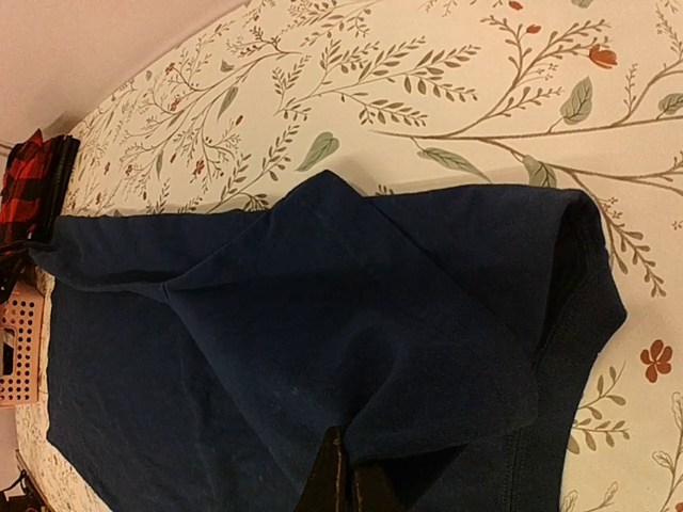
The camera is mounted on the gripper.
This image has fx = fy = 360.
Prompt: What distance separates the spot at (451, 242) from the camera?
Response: 154 mm

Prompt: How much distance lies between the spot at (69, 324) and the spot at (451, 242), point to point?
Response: 457 mm

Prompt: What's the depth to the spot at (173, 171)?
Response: 291 mm

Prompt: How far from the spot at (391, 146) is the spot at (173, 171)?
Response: 203 mm

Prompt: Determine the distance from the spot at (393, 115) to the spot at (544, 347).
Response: 142 mm

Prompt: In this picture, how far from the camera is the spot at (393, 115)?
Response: 192 mm

